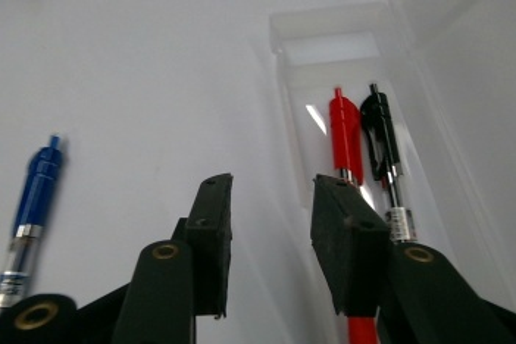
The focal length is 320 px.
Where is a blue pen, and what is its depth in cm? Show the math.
Position in the image: (11, 290)
Endpoints: (12, 233), (38, 240)
Size in the image = sqrt((38 - 12)^2 + (240 - 233)^2) = 27 px
Physical size ≈ 1.2 cm
Distance from the camera = focal length * physical size / size in the image = 320 * 1.2 / 27 = 14.2 cm
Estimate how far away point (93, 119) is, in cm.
19.1
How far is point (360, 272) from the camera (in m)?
0.072
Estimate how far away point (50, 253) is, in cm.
16.0
